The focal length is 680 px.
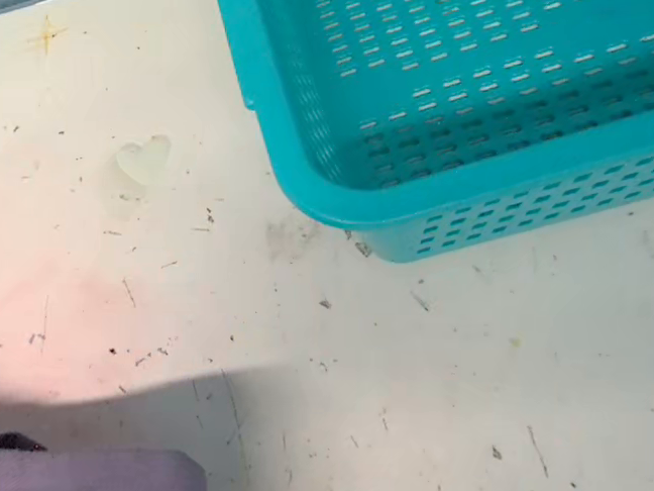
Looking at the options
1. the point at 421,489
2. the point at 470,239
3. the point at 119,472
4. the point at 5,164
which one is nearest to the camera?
the point at 119,472

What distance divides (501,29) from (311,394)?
0.701ft

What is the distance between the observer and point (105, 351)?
0.332 metres

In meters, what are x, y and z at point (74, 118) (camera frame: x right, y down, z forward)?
(-0.158, -0.074, 0.403)

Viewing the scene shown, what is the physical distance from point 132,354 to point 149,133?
129mm

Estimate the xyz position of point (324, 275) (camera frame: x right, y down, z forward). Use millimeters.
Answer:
(-4, 14, 346)

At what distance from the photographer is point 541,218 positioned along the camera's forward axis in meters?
0.334

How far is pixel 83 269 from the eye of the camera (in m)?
0.354

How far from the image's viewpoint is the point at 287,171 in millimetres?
246

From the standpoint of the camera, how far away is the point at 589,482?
30.1 centimetres

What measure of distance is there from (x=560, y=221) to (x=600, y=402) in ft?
0.255

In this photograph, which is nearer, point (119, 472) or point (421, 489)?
point (119, 472)

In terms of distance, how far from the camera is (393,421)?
1.028ft

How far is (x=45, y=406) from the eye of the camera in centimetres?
32.0

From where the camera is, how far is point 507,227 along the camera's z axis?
1.090 feet

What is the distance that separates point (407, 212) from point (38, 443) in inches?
7.88

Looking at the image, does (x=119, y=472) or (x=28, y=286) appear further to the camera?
(x=28, y=286)

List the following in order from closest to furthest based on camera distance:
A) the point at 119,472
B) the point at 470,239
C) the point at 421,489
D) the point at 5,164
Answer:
the point at 119,472, the point at 421,489, the point at 470,239, the point at 5,164

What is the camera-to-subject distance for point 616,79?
38.3 centimetres

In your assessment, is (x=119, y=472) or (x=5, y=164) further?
(x=5, y=164)

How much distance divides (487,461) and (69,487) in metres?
0.168

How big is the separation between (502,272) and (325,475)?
118mm

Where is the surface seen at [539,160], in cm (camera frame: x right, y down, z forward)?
(6.3, -2.6, 24.3)
